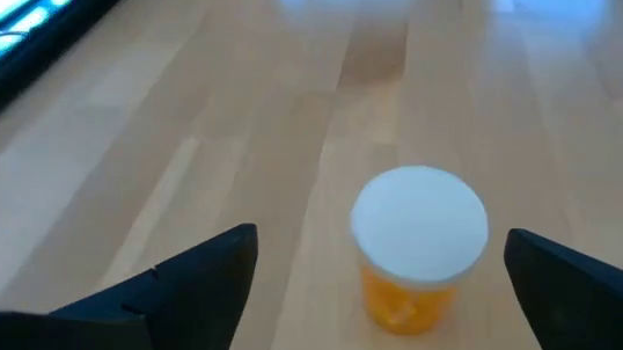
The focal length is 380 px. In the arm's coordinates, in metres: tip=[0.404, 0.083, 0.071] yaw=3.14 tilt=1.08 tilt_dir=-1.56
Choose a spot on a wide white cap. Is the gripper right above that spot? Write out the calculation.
Wide white cap: at (418, 214)
Going straight down, the gripper lands at: (382, 266)
Gap right in the image ≈ 0.013 m
Gap up in the image ≈ 0.018 m
Image right, in the arm's axes = (cos(yaw), sin(yaw)) = (cos(3.14), sin(3.14)) = (-1.000, 0.002)
Image up, in the arm's axes = (-sin(yaw), cos(yaw)) = (-0.002, -1.000)
Move = gap right * image right + gap up * image up = 0.013 * (-1.000, 0.002) + 0.018 * (-0.002, -1.000) = (-0.013, -0.018) m
Target = tip + move = (0.404, 0.083) + (-0.013, -0.018) = (0.391, 0.065) m
Distance to move = sqrt((-0.013)^2 + (-0.018)^2) = 0.022 m
Lined up (within 0.02 m)? 0.022 >= 0.02, so no
